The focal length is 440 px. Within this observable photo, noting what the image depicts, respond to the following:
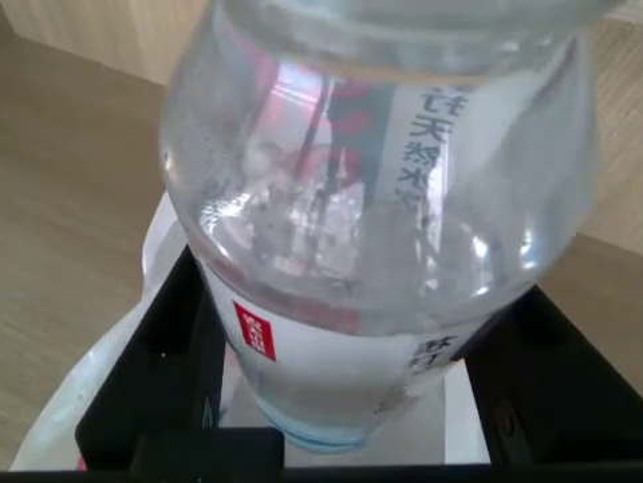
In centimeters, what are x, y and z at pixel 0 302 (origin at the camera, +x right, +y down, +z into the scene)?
(-23.9, 4.6, 30.9)

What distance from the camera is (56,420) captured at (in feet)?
0.66

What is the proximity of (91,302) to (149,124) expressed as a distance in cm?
18.9

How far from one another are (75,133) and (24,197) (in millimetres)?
81

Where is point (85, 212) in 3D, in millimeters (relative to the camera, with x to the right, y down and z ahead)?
(-200, -24, 356)

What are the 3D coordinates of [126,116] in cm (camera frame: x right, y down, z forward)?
(-19.3, -12.4, 41.9)

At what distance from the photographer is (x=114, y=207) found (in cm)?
36.2

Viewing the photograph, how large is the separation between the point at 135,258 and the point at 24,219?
10.5cm

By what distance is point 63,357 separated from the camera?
11.58 inches

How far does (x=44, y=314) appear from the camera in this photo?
308 millimetres

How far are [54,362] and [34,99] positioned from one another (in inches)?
11.14

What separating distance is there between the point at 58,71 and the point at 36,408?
0.35 metres

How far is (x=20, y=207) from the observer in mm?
353

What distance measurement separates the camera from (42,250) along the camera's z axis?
0.33 m

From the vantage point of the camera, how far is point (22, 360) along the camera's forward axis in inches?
11.42

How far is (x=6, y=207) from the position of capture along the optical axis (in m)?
0.35

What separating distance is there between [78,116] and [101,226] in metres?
0.14

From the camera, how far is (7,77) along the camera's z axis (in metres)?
0.44
